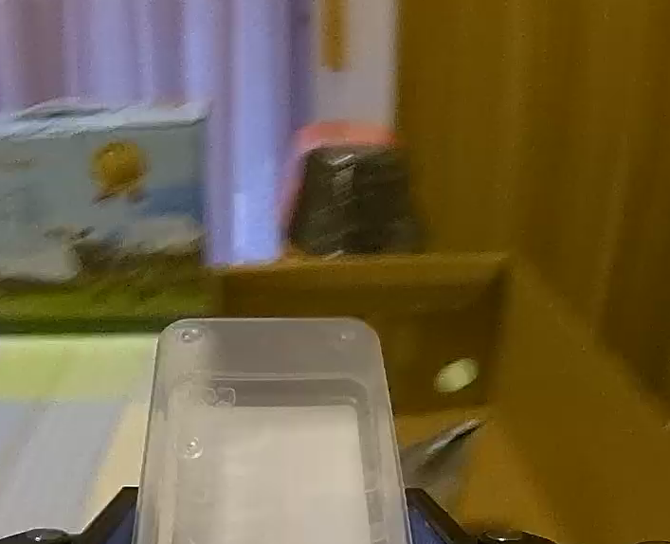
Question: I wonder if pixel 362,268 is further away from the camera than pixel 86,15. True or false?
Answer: False.

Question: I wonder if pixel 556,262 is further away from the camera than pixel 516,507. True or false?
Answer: True.

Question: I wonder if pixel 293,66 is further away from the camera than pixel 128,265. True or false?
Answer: True.

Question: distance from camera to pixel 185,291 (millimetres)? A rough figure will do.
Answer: Around 630 millimeters.

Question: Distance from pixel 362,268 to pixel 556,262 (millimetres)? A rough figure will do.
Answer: Around 460 millimeters.

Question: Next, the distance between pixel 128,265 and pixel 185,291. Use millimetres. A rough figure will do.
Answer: Around 56 millimeters.

